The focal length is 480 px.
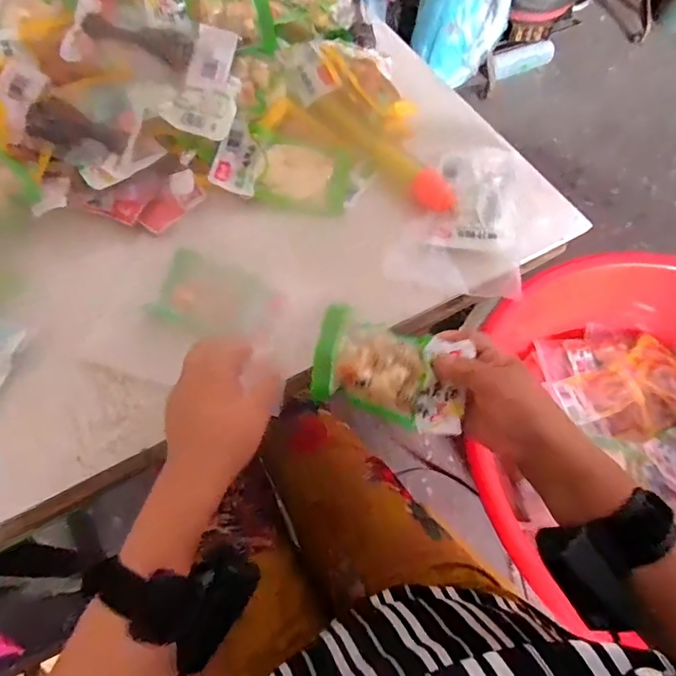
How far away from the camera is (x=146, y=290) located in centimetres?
43.8

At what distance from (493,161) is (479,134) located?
0.042m

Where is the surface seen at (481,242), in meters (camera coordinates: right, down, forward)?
(0.138, -0.092, 0.465)

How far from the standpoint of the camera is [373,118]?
1.682 feet

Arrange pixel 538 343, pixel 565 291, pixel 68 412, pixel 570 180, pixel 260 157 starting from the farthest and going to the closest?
pixel 570 180
pixel 565 291
pixel 538 343
pixel 260 157
pixel 68 412

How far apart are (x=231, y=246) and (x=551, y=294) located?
2.731ft

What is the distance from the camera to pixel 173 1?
19.07 inches

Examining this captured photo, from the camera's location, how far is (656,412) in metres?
0.862

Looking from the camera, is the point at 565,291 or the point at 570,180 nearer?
the point at 565,291

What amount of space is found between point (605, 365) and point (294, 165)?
712mm

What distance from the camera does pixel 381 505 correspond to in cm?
48.2

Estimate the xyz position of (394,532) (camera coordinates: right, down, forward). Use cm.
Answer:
(5.4, 18.6, 46.7)

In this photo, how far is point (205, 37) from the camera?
0.486m

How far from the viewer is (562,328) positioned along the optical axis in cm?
108.7

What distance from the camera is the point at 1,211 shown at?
0.434m

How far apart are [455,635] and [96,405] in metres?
0.335

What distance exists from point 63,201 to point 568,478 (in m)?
0.499

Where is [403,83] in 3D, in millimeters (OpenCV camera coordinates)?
(79, -314, 584)

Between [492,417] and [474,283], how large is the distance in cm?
13.9

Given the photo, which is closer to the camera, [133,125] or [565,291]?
[133,125]

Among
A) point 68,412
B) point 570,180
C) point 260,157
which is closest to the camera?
point 68,412

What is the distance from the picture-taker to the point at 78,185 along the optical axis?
457 millimetres

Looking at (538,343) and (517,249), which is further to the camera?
(538,343)
